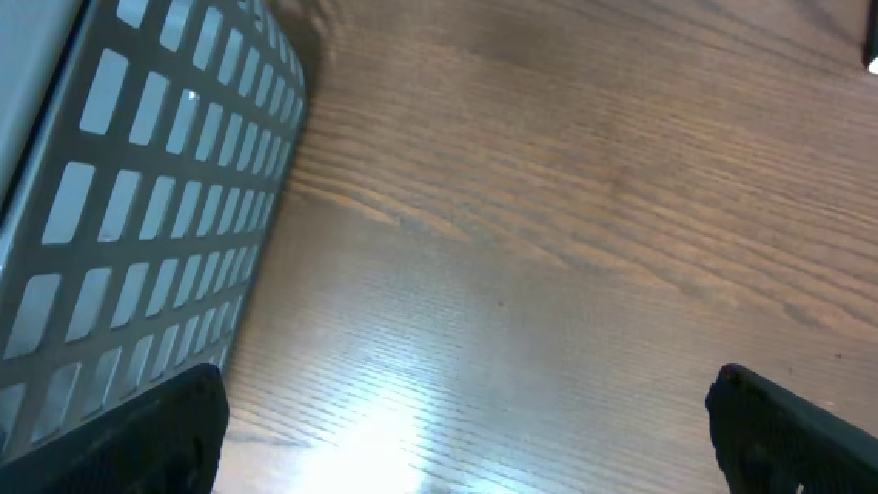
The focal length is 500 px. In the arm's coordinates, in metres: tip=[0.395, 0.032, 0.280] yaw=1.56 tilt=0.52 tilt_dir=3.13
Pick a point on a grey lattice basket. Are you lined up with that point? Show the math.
Grey lattice basket: pixel (128, 165)
Where the gripper would land: (460, 286)
Error right in the image ≈ -0.121 m
Error up in the image ≈ 0.058 m
Image right, in the arm's axes = (cos(yaw), sin(yaw)) = (cos(1.56), sin(1.56)) = (0.011, 1.000)
Image up, in the arm's axes = (-sin(yaw), cos(yaw)) = (-1.000, 0.011)
Move = error right * image right + error up * image up = -0.121 * (0.011, 1.000) + 0.058 * (-1.000, 0.011) = (-0.059, -0.120) m
New position = tip + move = (0.395, 0.032) + (-0.059, -0.120) = (0.336, -0.088) m
Length of the move = sqrt((-0.059)^2 + (-0.120)^2) = 0.134 m
Lined up (within 0.02 m)? 0.134 >= 0.02, so no
